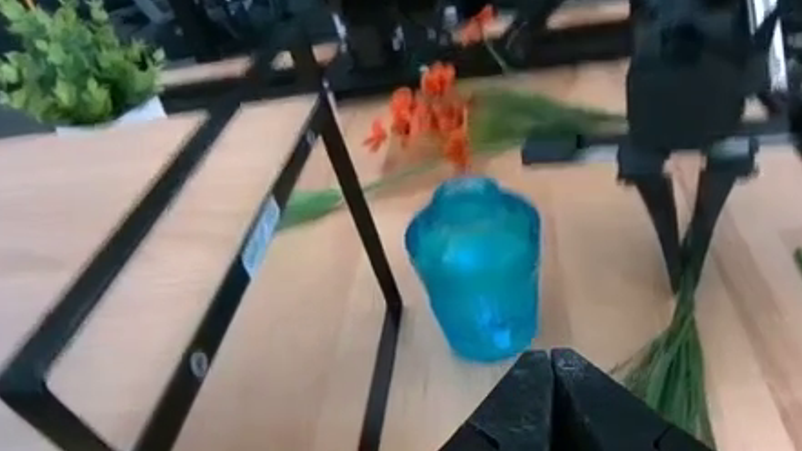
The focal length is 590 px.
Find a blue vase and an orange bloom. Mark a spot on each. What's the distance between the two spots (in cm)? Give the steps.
Blue vase: at (475, 233), depth ≈ 29.2 cm
Orange bloom: at (377, 137), depth ≈ 51.8 cm
Difference across the image ≈ 13.5 cm
Depth difference = 51.8 − 29.2 = 22.6 cm
Straight-line distance = √(difference across the image² + depth difference²) = √(13.5² + 22.6²) = 26.3 cm
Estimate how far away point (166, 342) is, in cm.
16.8
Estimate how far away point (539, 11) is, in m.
0.598
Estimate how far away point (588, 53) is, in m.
0.622
